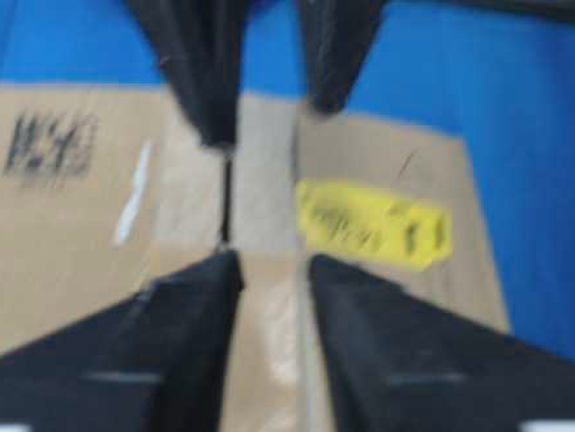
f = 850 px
Work out whether the surface at <382, 300> or the surface at <63, 302> is the more distant one.
Answer:
the surface at <63, 302>
Guess how far the tape @ <266, 373> is from the lens. I need it in centimeters.
Answer:
26.1 centimetres
please estimate depth for the surface at <67, 99>
I need it in centimeters.
Answer:
33.3 centimetres
Checking: how far is the surface at <530, 15> from my camera right now, in centimeters?
Answer:
66.9 centimetres
Say how far the surface at <67, 99> is from the tape @ <266, 373>. I need it in centimeters.
Answer:
14.3 centimetres
I'd like the distance from the camera to the surface at <472, 416>. I need it in centimeters.
Answer:
7.8 centimetres
Could you estimate how far the surface at <378, 306> is from the camera, in centimeters?
Answer:
11.5 centimetres
What is the depth value of the surface at <154, 226>, in centimeters?
Answer:
29.8 centimetres
